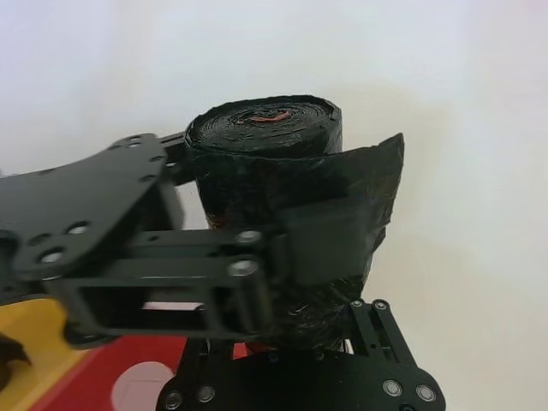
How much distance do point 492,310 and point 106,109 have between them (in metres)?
0.35

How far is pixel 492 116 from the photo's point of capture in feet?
0.63

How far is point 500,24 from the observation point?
6.90 inches

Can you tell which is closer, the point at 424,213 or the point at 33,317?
the point at 424,213

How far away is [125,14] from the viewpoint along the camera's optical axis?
24.9 cm

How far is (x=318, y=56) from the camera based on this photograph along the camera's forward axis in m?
0.22

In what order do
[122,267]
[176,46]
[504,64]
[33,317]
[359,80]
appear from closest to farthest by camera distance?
[122,267]
[504,64]
[359,80]
[176,46]
[33,317]

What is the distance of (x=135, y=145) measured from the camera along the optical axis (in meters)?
0.13

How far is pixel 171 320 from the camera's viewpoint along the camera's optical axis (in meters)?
0.09

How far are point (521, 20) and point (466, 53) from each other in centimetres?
2.7

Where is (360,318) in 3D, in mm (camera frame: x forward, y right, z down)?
(138, 35, 47)

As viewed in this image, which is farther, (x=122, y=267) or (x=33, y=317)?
(x=33, y=317)

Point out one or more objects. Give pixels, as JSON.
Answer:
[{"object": "roll", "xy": [266, 154]}]

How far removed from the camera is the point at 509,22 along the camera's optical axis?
0.17 meters

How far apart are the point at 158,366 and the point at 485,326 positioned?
0.27 metres

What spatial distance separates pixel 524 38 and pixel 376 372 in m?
0.18

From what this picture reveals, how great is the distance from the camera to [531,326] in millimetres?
237

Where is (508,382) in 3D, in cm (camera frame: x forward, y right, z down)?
(26.5, 18.5, 14.1)
